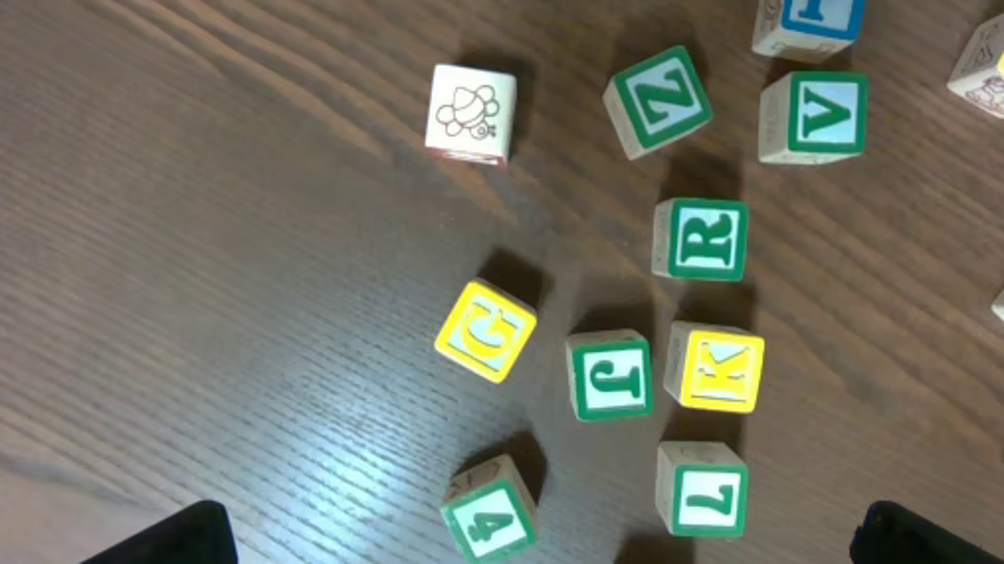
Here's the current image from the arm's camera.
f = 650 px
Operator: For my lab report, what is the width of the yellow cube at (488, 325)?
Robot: approx. 29 mm
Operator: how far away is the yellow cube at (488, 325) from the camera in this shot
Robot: approx. 245 mm
